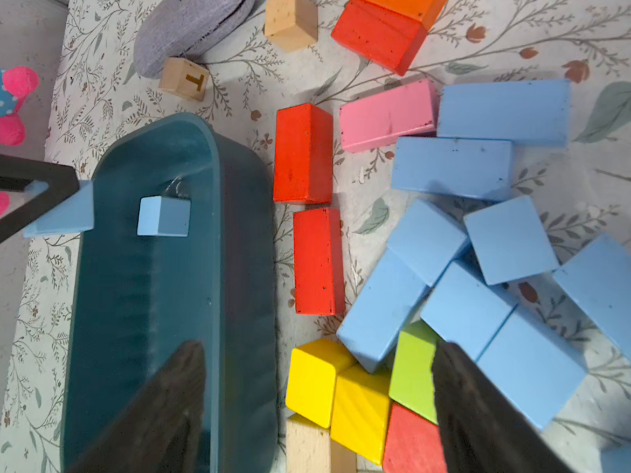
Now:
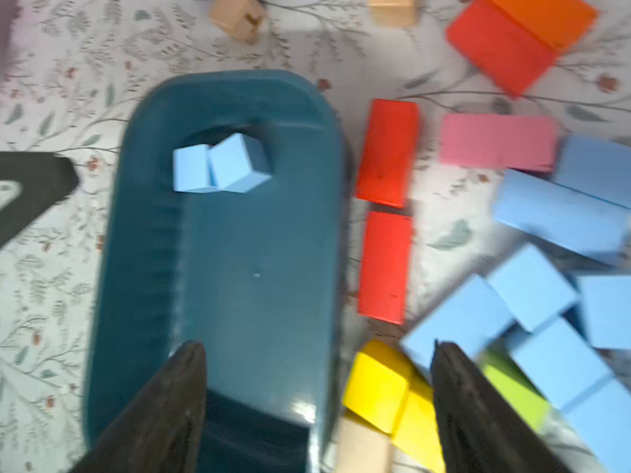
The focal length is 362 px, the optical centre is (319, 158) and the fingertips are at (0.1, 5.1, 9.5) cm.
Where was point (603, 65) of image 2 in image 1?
[469, 19]
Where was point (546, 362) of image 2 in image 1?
[451, 313]
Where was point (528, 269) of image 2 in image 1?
[421, 225]
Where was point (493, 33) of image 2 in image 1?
[366, 24]
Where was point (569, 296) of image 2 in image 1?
[460, 240]
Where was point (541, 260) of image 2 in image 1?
[429, 211]
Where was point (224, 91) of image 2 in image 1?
[157, 143]
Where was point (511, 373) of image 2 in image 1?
[427, 336]
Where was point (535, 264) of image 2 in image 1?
[427, 218]
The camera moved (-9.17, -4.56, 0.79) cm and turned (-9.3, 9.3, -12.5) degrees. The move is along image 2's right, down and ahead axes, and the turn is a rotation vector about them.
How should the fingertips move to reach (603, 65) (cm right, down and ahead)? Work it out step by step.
Match in image 1: (469, 19)
Lens distortion: small
Without the rotation = (469, 19) rotated by (9.3, -9.3, 12.5) degrees = (445, -11)
Parallax in x = 445 - 603 = -158 px
Pixels from centre = 445 - 319 = 126 px
Depth = (focal length * move right - pixels from centre * move ahead) / parallax = (362 * (-9.17) - 126 * 0.79) / (-158) = (-3319.54 - 99.54) / (-158) = -3419.08 / (-158) = 21.6 cm
Right of the camera: about 17.0 cm
Down from the camera: about -5.2 cm
Offset = (right, down, depth) - fingertips = (17.0, -5.2, 21.6) - (0.1, 5.1, 9.5) = (16.9, -10.3, 12.1) cm
Between the fingers? no
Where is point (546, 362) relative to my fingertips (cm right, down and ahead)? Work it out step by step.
Match in image 1: (451, 313)
Lens distortion: small
Without the rotation = (451, 313) rotated by (9.3, -9.3, 12.5) degrees = (356, 260)
Parallax in x = 356 - 546 = -190 px
Pixels from centre = 356 - 319 = 37 px
Depth = (focal length * move right - pixels from centre * move ahead) / parallax = (362 * (-9.17) - 37 * 0.79) / (-190) = (-3319.54 - 29.23) / (-190) = -3348.77 / (-190) = 17.6 cm
Right of the camera: about 11.1 cm
Down from the camera: about 9.3 cm
Offset = (right, down, depth) - fingertips = (11.1, 9.3, 17.6) - (0.1, 5.1, 9.5) = (11.0, 4.2, 8.1) cm
Between the fingers? no
